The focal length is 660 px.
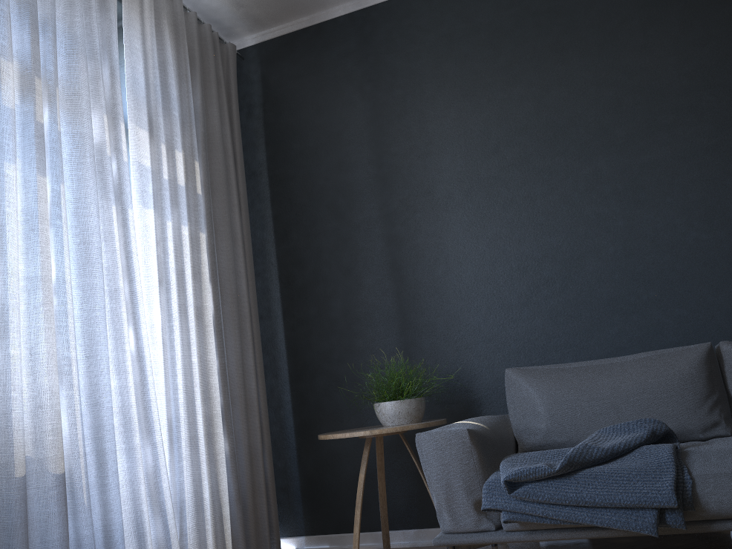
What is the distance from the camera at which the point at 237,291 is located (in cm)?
328

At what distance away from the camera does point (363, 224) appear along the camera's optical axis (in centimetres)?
361

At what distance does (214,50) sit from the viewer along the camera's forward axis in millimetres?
3523

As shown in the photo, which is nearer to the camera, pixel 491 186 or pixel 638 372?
pixel 638 372

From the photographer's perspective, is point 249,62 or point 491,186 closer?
point 491,186

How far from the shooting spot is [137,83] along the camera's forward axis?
2.84 m

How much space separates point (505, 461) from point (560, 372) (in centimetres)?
63

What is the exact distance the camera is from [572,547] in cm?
285

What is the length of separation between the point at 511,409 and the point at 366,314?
966 millimetres

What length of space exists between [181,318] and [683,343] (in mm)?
2239

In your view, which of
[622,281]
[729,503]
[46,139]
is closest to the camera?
[729,503]

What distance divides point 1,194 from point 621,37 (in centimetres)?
285

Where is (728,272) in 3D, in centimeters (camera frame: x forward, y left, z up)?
(297, -163, 1)

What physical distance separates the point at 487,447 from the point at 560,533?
1.33 feet

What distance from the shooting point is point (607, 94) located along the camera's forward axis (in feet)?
10.7

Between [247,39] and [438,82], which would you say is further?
[247,39]

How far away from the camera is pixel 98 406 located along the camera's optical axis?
7.21 ft

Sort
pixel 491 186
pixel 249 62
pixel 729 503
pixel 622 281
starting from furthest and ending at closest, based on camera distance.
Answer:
1. pixel 249 62
2. pixel 491 186
3. pixel 622 281
4. pixel 729 503

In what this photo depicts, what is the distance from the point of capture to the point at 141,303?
249cm

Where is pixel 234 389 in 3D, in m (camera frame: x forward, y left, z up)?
(3.08, 0.62, -0.54)

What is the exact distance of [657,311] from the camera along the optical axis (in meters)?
3.04

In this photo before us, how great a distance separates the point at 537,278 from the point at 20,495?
2378 mm

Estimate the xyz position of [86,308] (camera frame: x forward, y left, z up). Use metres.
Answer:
(2.26, 0.96, -0.12)
